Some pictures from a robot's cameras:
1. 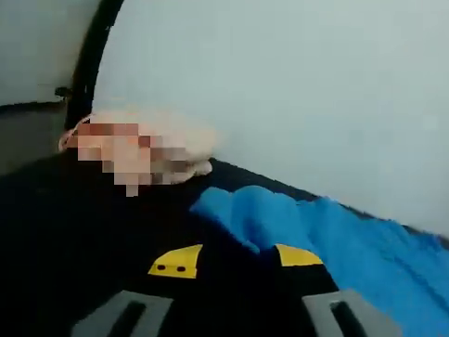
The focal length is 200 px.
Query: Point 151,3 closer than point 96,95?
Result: yes
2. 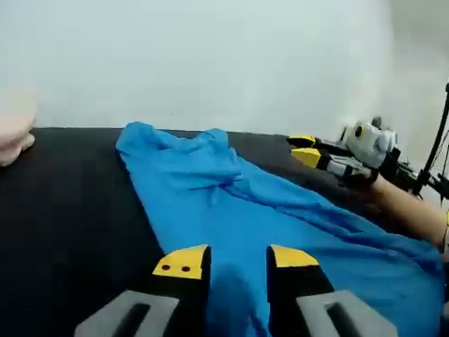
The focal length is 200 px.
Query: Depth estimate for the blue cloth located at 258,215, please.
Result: about 248 mm
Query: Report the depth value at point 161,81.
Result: about 443 mm
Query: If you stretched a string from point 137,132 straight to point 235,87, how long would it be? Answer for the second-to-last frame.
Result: about 247 mm
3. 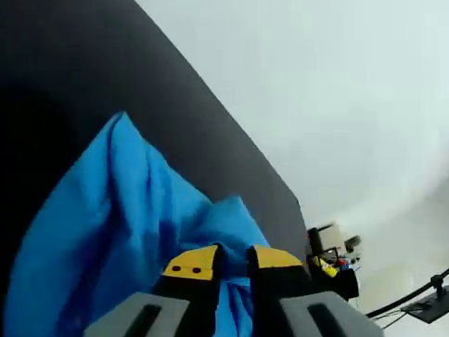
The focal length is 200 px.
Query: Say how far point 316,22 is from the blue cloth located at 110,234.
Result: about 445 mm
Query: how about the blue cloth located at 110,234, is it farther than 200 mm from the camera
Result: no
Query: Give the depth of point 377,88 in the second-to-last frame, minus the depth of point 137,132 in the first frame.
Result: 1161 mm
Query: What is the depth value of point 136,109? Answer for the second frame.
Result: about 443 mm
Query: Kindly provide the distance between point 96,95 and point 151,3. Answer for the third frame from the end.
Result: about 278 mm
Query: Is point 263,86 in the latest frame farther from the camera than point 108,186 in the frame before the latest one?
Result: yes
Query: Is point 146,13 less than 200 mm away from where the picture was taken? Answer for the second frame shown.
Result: no
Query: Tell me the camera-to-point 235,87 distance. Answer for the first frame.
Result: about 363 mm
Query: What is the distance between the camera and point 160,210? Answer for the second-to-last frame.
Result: about 200 mm
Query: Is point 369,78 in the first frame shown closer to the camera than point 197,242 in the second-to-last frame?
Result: no
